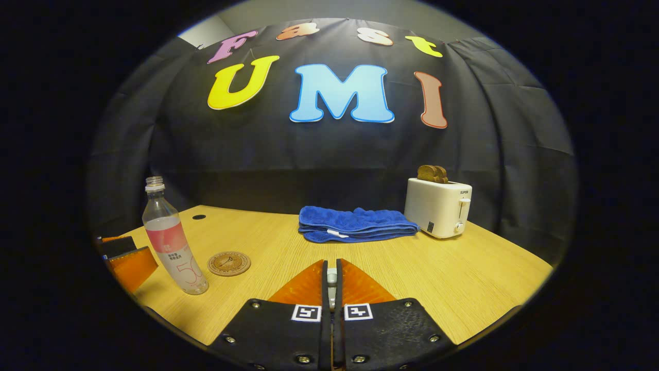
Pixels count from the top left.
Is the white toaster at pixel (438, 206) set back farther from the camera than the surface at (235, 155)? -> No.
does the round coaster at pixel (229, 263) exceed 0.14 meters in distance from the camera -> Yes.
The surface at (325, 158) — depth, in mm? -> About 563 millimeters.
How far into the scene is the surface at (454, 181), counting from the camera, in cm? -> About 58.5 centimeters.
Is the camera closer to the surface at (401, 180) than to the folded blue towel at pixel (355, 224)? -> No.
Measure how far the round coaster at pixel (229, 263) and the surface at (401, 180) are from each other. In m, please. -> About 0.607 meters.
